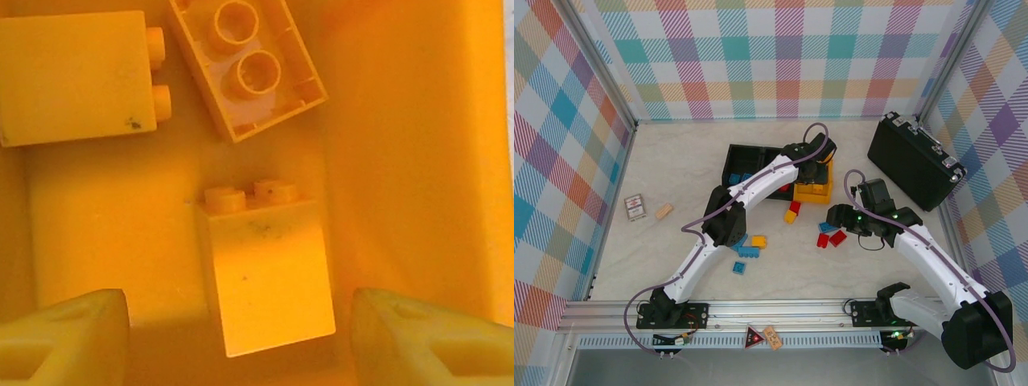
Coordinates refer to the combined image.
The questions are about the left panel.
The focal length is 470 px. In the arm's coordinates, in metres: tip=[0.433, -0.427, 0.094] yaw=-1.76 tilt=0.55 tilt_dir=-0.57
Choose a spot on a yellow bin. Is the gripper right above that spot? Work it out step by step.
Yellow bin: at (432, 89)
Spot straight below the gripper: (210, 275)
Offset right in the picture ≈ 0.048 m
Offset up in the picture ≈ 0.047 m
Picture right, in the arm's axes = (cos(yaw), sin(yaw)) = (cos(-1.76), sin(-1.76)) = (-0.188, -0.982)
Picture up, in the arm's axes = (-sin(yaw), cos(yaw)) = (0.982, -0.188)
Move = offset right * picture right + offset up * picture up = 0.048 * (-0.188, -0.982) + 0.047 * (0.982, -0.188) = (0.037, -0.056) m
Target = tip + move = (0.433, -0.427) + (0.037, -0.056) = (0.470, -0.483) m
Length of the move = sqrt(0.037^2 + (-0.056)^2) = 0.067 m
Lined up (within 0.02 m)? 0.067 >= 0.02, so no
